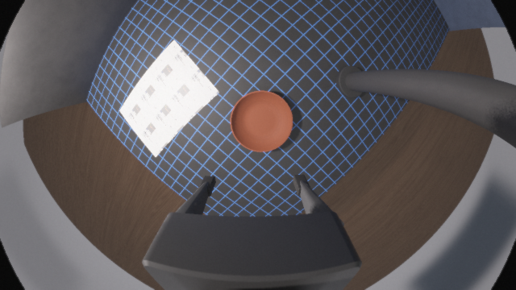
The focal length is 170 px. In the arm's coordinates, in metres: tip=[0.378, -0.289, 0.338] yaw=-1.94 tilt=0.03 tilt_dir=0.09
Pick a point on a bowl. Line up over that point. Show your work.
Bowl: pixel (261, 121)
Going straight down, the gripper lands at: (257, 118)
Offset right in the picture ≈ 0.011 m
Offset up in the picture ≈ -0.007 m
Picture right, in the arm's axes = (cos(yaw), sin(yaw)) = (cos(-1.94), sin(-1.94)) = (-0.361, -0.933)
Picture up, in the arm's axes = (-sin(yaw), cos(yaw)) = (0.933, -0.361)
Move = offset right × picture right + offset up × picture up = 0.011 × (-0.361, -0.933) + (-0.007) × (0.933, -0.361) = (-0.011, -0.008) m
Goal = tip + move = (0.378, -0.289) + (-0.011, -0.008) = (0.367, -0.297) m
Distance to move = √((-0.011)² + (-0.008)²) = 0.014 m
Lined up before the move (within 0.02 m)? 0.014 < 0.02, so yes
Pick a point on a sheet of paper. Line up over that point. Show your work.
Sheet of paper: pixel (167, 98)
Going straight down, the gripper lands at: (257, 118)
Offset right in the picture ≈ -0.255 m
Offset up in the picture ≈ 0.069 m
Picture right, in the arm's axes = (cos(yaw), sin(yaw)) = (cos(-1.94), sin(-1.94)) = (-0.361, -0.933)
Picture up, in the arm's axes = (-sin(yaw), cos(yaw)) = (0.933, -0.361)
Move = offset right × picture right + offset up × picture up = -0.255 × (-0.361, -0.933) + 0.069 × (0.933, -0.361) = (0.156, 0.213) m
Goal = tip + move = (0.378, -0.289) + (0.156, 0.213) = (0.534, -0.076) m
Distance to move = √(0.156² + 0.213²) = 0.264 m
Lined up before the move (within 0.02 m)? 0.264 ≥ 0.02, so no
